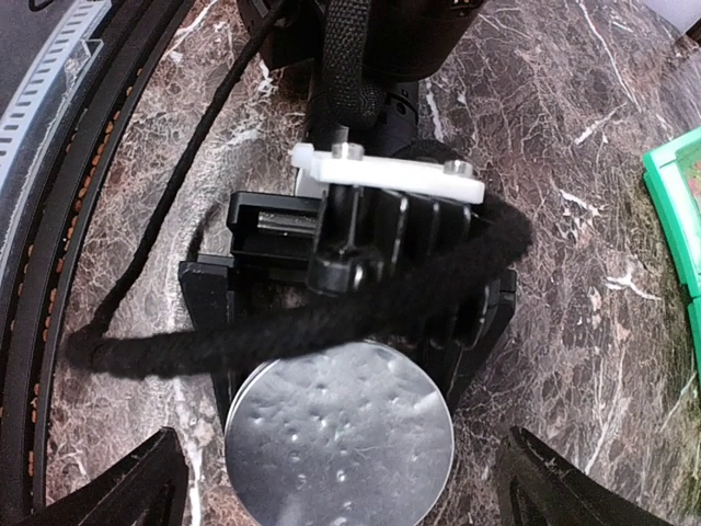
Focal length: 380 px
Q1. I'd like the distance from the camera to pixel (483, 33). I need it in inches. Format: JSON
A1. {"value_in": 10.4}

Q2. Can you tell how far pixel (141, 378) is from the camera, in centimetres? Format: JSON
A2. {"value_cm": 17.5}

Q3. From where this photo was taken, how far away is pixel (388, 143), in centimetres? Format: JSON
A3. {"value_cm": 14.6}

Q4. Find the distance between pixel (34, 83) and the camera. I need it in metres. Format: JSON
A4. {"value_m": 0.205}

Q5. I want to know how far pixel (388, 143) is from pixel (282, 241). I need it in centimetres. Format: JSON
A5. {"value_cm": 5.8}

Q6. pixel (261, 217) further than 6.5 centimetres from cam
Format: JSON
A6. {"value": true}

